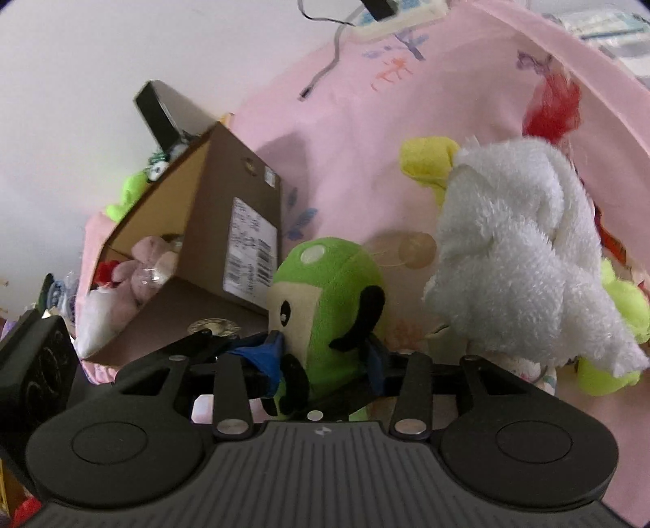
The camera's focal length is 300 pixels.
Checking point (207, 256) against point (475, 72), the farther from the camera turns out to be point (475, 72).
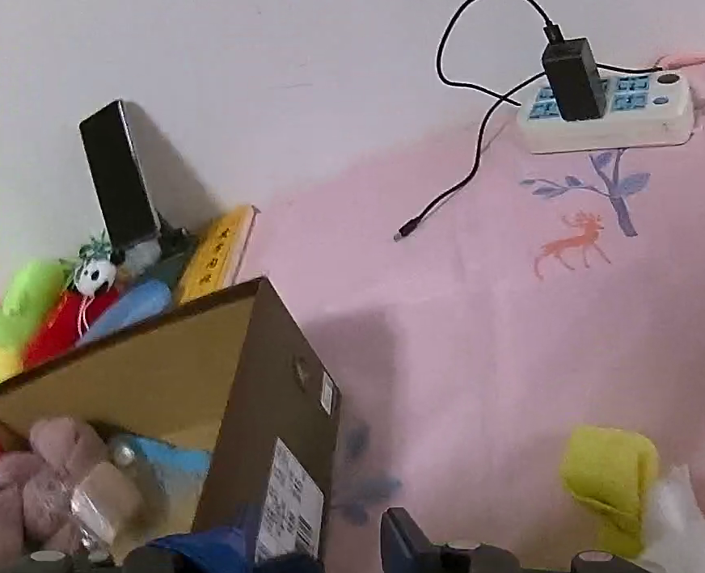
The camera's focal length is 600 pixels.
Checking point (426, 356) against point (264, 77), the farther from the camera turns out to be point (264, 77).
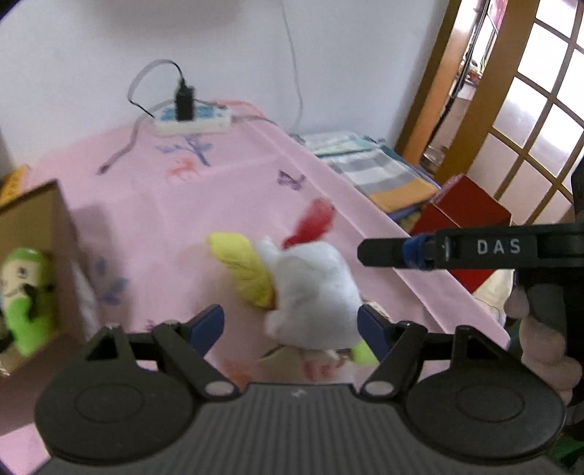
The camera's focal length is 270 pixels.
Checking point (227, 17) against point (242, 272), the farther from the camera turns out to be point (227, 17).
